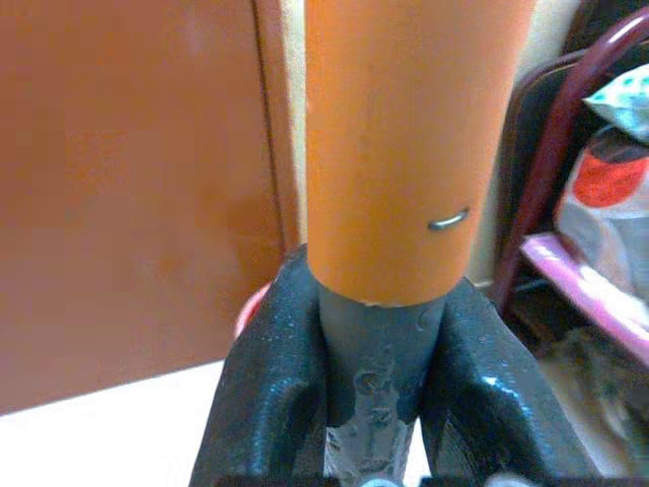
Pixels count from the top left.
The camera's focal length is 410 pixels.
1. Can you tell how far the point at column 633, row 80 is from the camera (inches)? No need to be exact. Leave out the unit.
25
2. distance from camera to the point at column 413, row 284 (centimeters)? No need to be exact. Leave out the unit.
6
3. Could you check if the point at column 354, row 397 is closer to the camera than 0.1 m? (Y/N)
Y
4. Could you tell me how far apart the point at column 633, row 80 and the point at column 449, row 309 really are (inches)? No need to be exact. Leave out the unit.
30
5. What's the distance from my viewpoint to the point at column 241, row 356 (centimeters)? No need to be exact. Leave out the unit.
6
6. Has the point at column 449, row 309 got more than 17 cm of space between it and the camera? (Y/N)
N
